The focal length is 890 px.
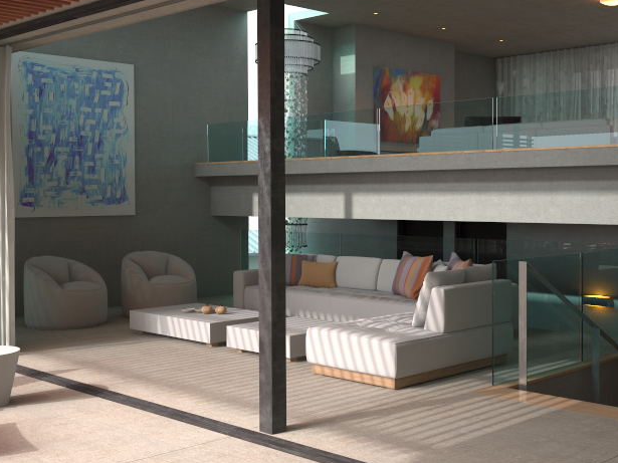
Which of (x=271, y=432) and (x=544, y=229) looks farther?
(x=544, y=229)

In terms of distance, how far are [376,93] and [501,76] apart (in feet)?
14.0

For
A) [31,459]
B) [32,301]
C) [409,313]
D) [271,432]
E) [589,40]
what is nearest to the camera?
[31,459]

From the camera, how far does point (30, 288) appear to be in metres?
10.2

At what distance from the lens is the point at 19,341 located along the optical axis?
931cm

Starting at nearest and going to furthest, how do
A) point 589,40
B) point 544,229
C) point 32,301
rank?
point 32,301
point 544,229
point 589,40

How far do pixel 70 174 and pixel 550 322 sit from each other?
6757 millimetres

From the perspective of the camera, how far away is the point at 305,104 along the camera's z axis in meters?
13.6

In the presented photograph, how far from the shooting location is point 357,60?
1451 centimetres

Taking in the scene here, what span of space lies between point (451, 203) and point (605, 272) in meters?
2.28

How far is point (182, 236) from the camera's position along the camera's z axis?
1287 cm

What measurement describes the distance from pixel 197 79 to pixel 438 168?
471 cm

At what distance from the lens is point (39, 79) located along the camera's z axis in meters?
11.3

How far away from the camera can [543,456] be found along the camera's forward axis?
5036 mm

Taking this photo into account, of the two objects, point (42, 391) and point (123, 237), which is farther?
point (123, 237)

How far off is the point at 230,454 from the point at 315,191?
6.59m

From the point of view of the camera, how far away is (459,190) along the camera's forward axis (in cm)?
987

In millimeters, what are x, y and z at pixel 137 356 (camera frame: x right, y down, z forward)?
(-1598, 1161, 8412)

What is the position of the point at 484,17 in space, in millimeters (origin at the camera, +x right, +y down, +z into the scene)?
(2784, -3389, 13870)

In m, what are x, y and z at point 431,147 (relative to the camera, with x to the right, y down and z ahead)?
(1.40, -0.96, 10.03)

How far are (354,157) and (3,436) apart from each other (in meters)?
5.89

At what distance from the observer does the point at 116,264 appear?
12148 millimetres

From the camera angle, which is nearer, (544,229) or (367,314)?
(367,314)
